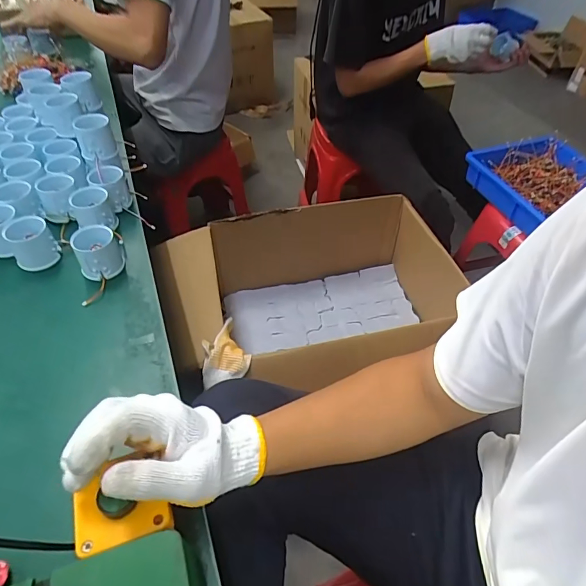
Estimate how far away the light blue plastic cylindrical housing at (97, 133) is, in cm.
64.2
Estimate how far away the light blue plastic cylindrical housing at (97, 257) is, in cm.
55.1
